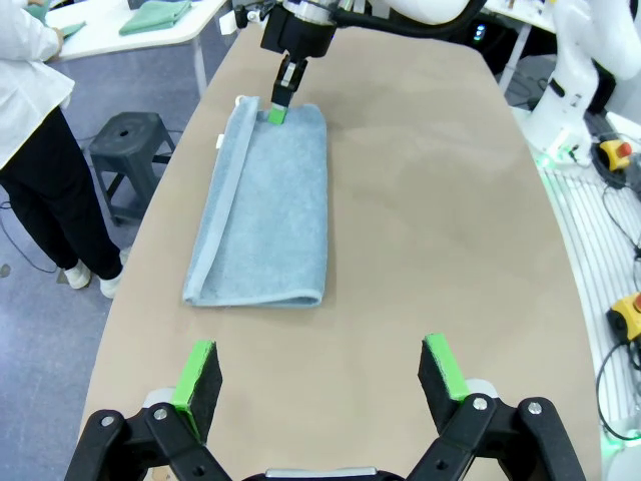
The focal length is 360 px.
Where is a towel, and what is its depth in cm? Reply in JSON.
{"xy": [261, 241], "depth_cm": 43.1}
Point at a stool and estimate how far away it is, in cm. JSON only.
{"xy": [123, 150], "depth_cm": 116.9}
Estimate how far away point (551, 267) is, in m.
0.435
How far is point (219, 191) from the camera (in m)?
0.468
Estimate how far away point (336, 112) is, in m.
0.580
